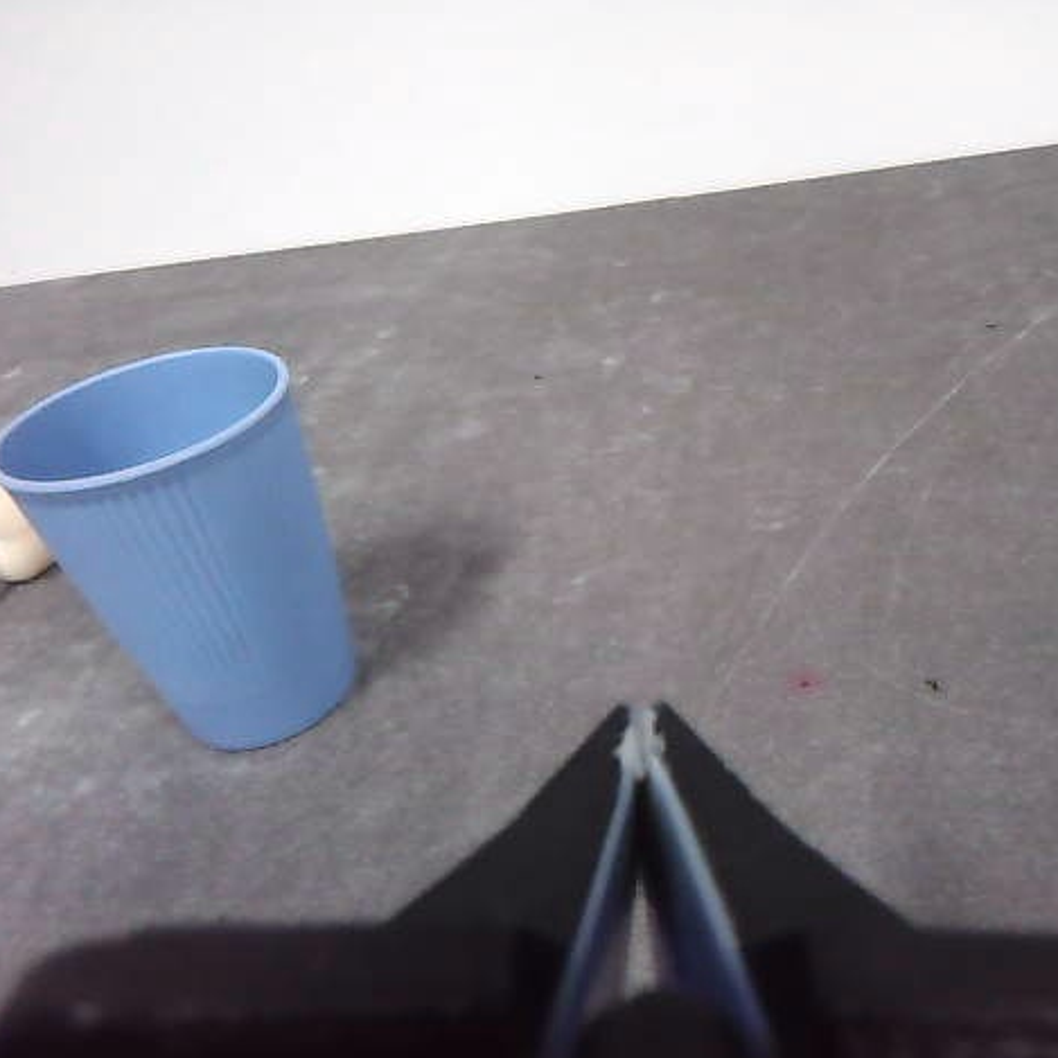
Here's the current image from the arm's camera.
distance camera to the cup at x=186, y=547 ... 25cm
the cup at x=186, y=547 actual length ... 12cm
